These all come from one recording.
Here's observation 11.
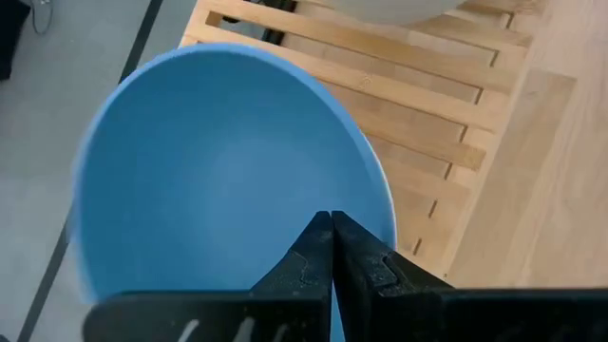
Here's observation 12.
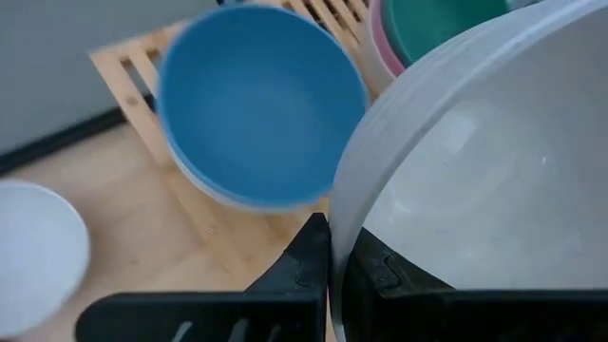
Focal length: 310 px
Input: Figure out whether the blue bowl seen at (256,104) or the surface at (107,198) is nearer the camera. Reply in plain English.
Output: Should be the blue bowl seen at (256,104).
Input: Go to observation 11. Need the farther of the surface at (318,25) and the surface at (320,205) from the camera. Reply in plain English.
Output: The farther one is the surface at (318,25).
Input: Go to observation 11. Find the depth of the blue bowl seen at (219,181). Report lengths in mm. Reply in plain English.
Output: 170 millimeters, roughly.
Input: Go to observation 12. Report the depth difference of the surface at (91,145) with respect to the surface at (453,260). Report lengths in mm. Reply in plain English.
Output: Roughly 268 millimeters farther from the camera.
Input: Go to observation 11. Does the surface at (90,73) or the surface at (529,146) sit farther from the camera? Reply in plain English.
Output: I'd go with the surface at (90,73).
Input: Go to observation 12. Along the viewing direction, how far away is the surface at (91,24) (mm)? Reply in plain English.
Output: Somewhere near 441 millimeters.
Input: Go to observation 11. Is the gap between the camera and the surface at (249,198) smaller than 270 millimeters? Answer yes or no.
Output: yes
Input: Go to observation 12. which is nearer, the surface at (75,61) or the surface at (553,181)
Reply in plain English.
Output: The surface at (553,181), I think.
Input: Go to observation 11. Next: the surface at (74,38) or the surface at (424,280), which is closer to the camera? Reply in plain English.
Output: That would be the surface at (424,280).
